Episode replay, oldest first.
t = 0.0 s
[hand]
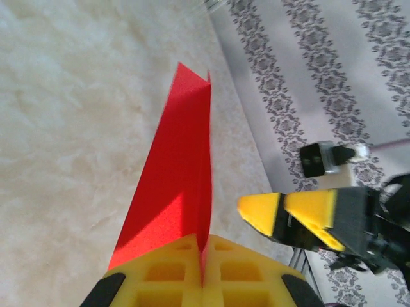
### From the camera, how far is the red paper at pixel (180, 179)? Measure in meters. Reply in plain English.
Looks like 0.104 metres.

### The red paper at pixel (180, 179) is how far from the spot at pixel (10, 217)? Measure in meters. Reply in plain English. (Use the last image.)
Just about 0.146 metres.

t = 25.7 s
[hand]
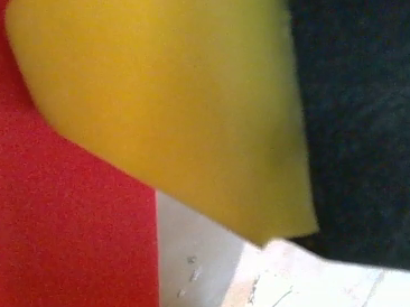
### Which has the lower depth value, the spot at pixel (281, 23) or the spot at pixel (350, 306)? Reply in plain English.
The nearer one is the spot at pixel (281, 23).

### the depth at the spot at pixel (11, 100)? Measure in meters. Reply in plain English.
I'd estimate 0.056 metres.

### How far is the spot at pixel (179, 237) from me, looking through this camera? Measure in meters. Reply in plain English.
Roughly 0.083 metres from the viewpoint.

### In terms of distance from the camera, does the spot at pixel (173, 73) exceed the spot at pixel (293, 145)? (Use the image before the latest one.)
no

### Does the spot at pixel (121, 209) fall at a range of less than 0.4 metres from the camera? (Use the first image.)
yes

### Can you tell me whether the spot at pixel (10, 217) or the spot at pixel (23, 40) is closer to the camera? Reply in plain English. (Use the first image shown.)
the spot at pixel (10, 217)

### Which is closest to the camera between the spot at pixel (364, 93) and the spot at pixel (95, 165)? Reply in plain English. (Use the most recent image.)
The spot at pixel (364, 93), by the look of it.

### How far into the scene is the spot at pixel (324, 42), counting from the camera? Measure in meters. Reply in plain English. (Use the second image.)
Roughly 0.030 metres from the viewpoint.

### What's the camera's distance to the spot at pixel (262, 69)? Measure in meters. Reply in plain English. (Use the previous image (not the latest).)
It's about 0.688 metres away.

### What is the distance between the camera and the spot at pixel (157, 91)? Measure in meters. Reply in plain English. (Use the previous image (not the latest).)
Roughly 0.365 metres from the viewpoint.

